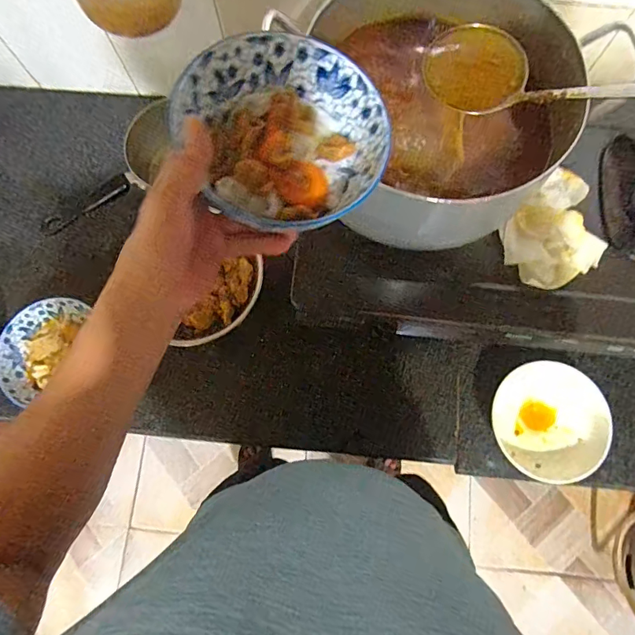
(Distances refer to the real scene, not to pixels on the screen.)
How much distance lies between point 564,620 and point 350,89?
1386 millimetres

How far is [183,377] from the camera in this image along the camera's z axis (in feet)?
2.259

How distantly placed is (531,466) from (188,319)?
0.572 meters

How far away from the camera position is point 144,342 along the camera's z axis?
333 millimetres

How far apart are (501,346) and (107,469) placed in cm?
56.0

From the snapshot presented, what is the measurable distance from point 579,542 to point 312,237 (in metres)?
1.204

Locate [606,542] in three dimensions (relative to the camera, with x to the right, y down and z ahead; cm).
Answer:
(80.6, 62.7, 123.2)

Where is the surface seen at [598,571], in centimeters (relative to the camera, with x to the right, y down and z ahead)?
(77.4, 69.7, 121.4)

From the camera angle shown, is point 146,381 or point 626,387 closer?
point 146,381

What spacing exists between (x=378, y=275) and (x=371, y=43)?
0.321 meters

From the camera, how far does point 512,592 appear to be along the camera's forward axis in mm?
1217

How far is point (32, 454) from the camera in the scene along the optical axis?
318mm

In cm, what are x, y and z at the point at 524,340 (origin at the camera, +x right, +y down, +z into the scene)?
(31.2, 3.4, 66.3)

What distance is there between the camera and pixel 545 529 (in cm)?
125.9

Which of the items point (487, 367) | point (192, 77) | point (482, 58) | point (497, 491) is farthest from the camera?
point (497, 491)

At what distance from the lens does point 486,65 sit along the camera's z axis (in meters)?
0.422

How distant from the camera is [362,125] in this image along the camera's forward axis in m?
0.385

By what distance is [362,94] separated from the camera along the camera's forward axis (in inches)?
14.73

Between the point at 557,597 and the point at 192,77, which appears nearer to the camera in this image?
the point at 192,77

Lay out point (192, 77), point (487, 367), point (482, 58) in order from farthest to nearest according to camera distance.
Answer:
point (487, 367) → point (482, 58) → point (192, 77)

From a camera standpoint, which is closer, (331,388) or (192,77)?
(192,77)

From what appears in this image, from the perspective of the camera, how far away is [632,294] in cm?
64.9

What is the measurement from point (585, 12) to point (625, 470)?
0.676 m
